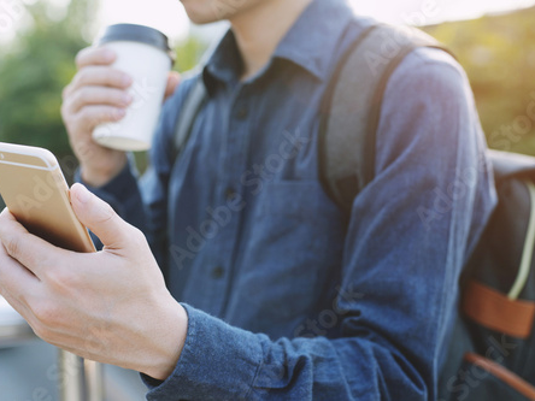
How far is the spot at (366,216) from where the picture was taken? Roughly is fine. 0.71 metres
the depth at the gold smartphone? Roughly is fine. 0.58 metres
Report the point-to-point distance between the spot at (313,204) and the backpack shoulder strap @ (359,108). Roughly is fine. 0.11 metres
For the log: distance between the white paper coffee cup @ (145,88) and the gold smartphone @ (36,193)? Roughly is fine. 0.28 metres
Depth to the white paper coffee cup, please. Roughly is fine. 0.83 metres
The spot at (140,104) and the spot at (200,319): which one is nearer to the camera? The spot at (200,319)
